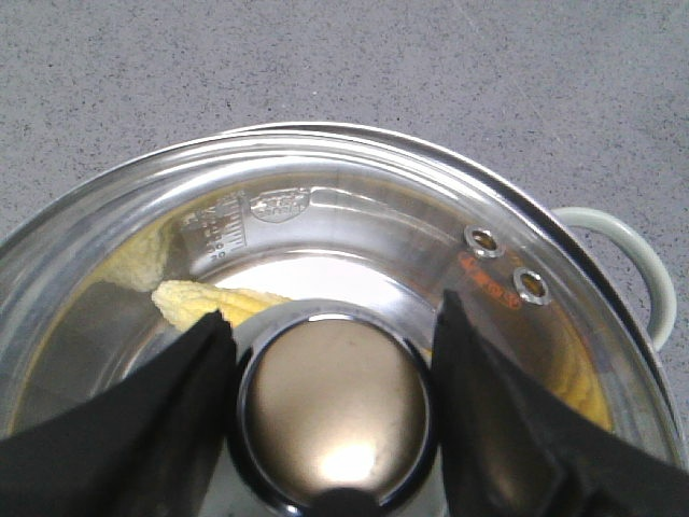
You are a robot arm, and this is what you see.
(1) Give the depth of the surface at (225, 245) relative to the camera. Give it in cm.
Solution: 24.3 cm.
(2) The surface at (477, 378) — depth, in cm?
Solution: 9.6 cm.
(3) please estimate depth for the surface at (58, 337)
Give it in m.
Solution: 0.183 m.
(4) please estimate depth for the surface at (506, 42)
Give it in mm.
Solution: 457 mm.
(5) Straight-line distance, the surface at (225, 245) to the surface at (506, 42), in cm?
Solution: 33.5 cm.
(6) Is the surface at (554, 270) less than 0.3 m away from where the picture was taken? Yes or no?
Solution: Yes.
